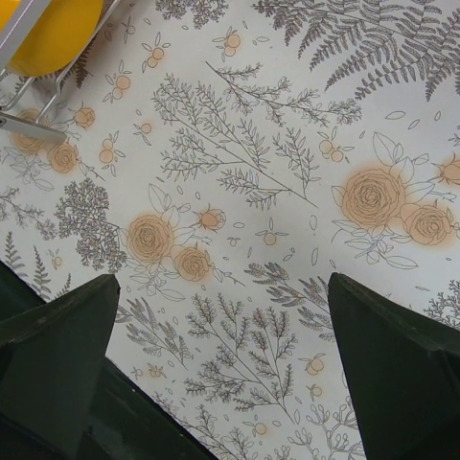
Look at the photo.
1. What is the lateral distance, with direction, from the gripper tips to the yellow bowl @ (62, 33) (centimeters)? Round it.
10 cm left, more or less.
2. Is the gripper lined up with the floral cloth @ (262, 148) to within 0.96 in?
No
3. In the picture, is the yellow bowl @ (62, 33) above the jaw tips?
Yes.
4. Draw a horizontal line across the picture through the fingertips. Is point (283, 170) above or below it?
Point (283, 170) appears above the fingertips in the picture.
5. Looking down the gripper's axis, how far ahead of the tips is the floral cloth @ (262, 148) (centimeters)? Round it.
Roughly 15 cm ahead of the tips.
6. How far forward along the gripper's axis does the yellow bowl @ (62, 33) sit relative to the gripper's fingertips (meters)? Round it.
Close to 0.17 m.
